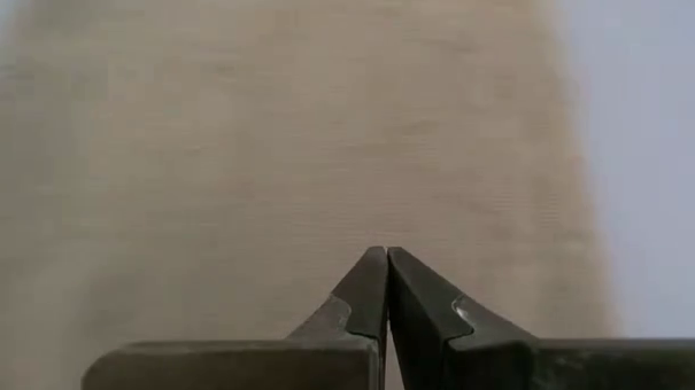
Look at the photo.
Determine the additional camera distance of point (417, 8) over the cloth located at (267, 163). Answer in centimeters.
4.5 cm

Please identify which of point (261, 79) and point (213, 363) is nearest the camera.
point (213, 363)

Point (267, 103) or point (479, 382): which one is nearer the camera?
point (479, 382)

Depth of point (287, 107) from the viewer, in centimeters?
17.0 cm

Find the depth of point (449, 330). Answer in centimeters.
6.0 cm

